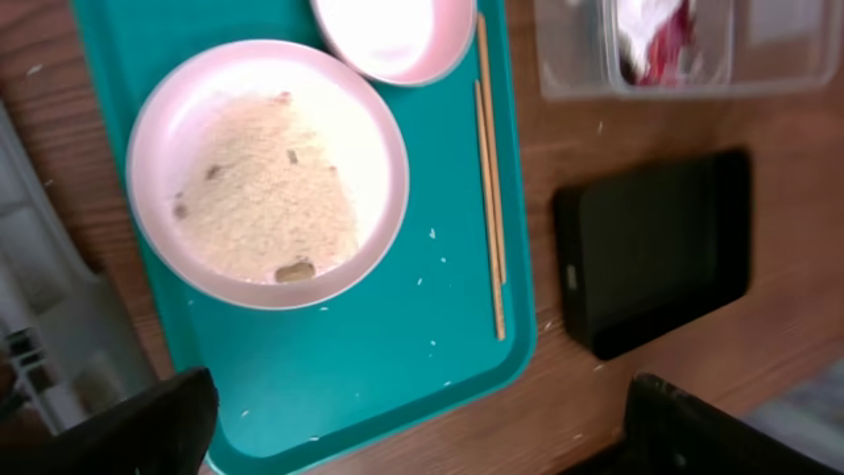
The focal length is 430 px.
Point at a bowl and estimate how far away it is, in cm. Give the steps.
Position in the image: (259, 67)
Edge pixels: (127, 174), (408, 174)
Apparent size = 408 - 127 = 281 px
Actual size: about 18.8 cm
Distance from the camera = focal length * actual size / apparent size = 430 * 18.8 / 281 = 28.8 cm
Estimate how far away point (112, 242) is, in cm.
27.9
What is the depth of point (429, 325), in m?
0.387
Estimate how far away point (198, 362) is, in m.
0.308
